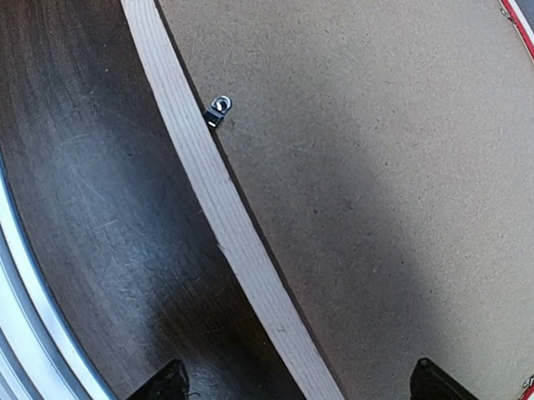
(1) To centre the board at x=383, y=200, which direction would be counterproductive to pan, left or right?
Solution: left
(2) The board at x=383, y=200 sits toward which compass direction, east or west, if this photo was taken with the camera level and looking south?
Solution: west
